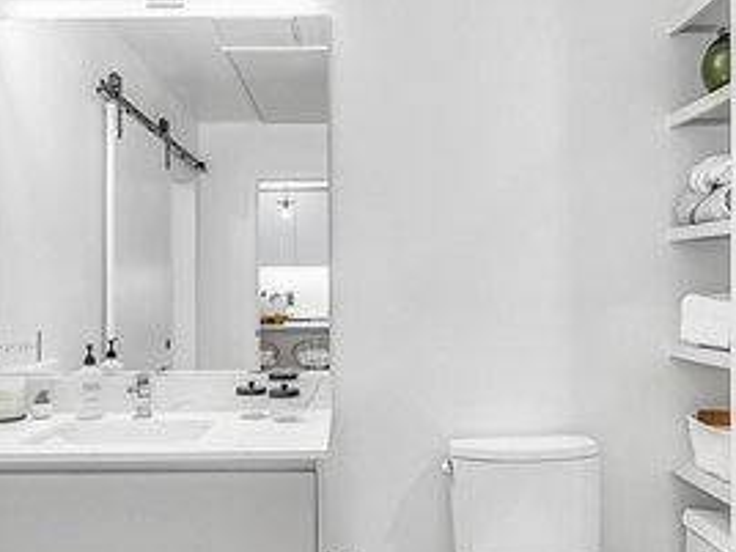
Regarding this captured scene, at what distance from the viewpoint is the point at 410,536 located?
104 inches

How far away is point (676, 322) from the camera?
8.69 ft

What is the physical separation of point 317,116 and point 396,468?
104 centimetres

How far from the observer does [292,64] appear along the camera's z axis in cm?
262

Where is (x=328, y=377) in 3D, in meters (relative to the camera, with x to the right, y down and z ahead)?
(-0.12, 0.29, 2.61)

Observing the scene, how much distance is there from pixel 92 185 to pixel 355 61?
85 cm

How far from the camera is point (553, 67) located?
104 inches

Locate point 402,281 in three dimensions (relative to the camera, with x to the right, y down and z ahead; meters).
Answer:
(0.10, 0.02, 2.64)

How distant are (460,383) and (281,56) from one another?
3.53 ft

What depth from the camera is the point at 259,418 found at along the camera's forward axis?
2.45 m

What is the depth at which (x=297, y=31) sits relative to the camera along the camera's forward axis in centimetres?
261

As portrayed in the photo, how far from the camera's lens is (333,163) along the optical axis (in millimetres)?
2631

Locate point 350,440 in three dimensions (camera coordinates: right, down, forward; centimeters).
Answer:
(-5, 48, 263)

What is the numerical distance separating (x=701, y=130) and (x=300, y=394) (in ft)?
4.51

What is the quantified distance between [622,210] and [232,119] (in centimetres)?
116

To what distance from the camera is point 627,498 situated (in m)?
2.64

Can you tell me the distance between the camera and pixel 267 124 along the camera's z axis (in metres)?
2.63

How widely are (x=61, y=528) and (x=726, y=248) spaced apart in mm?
1928
